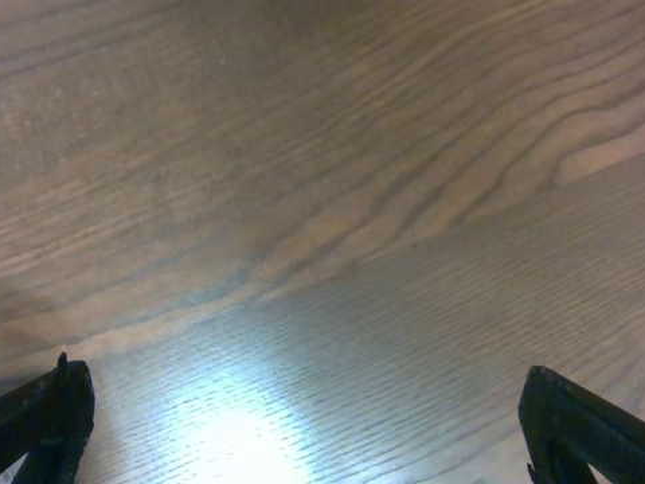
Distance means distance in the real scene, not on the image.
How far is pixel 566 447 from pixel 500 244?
23.8 centimetres

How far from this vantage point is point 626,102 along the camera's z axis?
11.87 inches

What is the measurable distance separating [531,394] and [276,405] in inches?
9.22

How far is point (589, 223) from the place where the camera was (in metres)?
0.307

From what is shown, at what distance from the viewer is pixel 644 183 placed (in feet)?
1.010

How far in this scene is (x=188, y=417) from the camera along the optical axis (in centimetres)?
29.5

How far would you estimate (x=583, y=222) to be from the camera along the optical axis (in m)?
0.307

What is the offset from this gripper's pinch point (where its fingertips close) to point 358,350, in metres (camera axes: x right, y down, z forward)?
(0.028, 0.040, 0.206)

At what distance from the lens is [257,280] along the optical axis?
291 mm

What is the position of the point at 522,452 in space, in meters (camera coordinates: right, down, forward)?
(0.144, 0.152, 0.319)

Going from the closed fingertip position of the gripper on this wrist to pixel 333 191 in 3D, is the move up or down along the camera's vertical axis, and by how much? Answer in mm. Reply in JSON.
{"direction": "up", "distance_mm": 68}

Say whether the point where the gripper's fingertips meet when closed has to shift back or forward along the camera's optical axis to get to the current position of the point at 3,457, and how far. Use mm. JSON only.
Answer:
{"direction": "back", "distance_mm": 28}

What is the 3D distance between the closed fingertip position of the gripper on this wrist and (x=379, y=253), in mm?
207

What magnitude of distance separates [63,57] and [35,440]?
270mm

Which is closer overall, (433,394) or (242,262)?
(242,262)

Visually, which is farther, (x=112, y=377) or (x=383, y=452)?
(x=383, y=452)

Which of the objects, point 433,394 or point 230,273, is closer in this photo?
point 230,273

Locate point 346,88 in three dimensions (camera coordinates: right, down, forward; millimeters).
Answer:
(15, -100, 284)

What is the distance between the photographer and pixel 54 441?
0.265 feet

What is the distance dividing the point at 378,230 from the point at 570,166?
13.9 centimetres

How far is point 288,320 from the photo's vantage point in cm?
29.5

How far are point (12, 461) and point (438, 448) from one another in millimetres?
300

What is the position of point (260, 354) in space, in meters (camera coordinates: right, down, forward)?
(-0.043, 0.076, 0.296)

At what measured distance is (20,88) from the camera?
266 millimetres

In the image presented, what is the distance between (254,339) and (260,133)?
13.7cm
